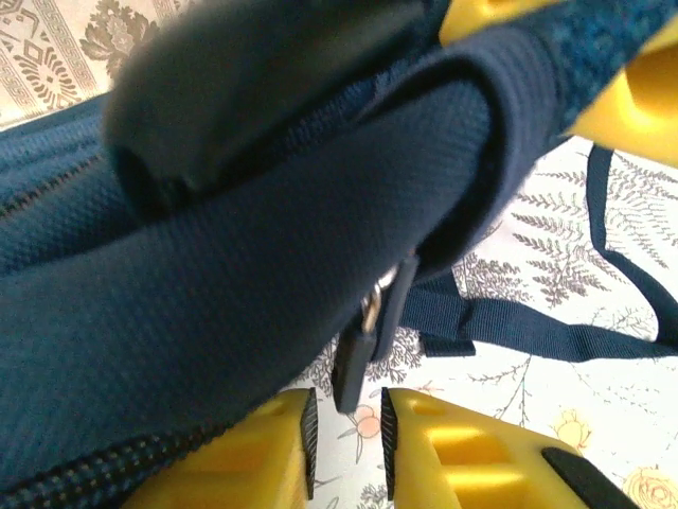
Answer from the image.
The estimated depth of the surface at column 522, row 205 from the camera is 27.4 cm.
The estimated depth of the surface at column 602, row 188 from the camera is 28.3 cm.
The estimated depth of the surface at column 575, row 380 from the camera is 20.1 cm.
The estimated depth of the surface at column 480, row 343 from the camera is 21.4 cm.
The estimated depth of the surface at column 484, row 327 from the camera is 21.2 cm.
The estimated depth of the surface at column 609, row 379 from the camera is 20.1 cm.
